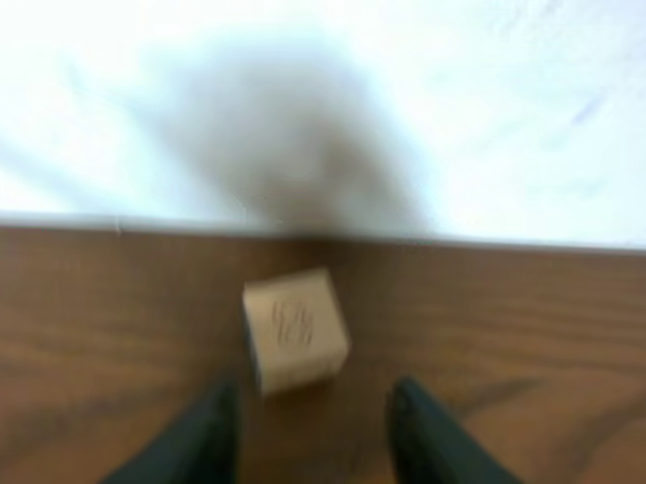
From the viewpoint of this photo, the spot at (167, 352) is 168 mm away.
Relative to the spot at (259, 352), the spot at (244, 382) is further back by 25 mm.
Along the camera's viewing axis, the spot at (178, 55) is 127 mm out.
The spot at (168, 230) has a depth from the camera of 197 mm.
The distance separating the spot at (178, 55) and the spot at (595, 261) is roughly 210 mm.
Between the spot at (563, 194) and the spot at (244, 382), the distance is 150 mm.
